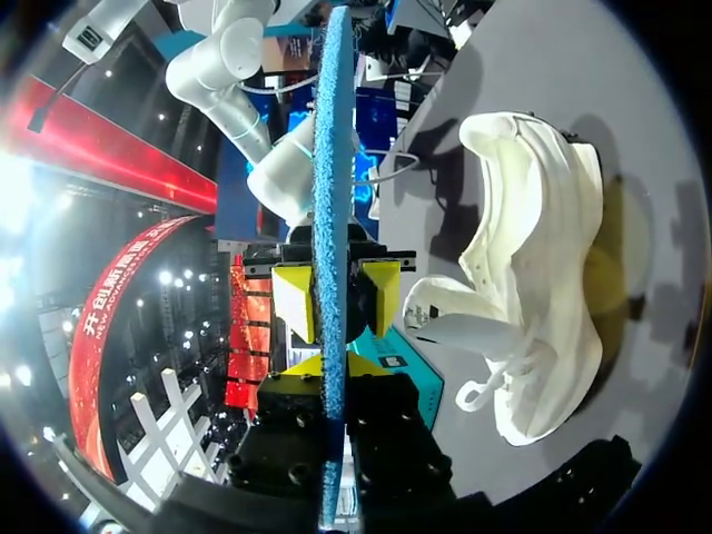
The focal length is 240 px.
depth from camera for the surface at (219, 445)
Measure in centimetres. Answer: approximately 466.5 cm
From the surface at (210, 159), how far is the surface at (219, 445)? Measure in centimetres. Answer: approximately 837.5 cm
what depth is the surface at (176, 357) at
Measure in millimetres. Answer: approximately 4261 mm
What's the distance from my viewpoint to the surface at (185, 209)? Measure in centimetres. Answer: approximately 442.8 cm
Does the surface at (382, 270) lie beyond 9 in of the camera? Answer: no
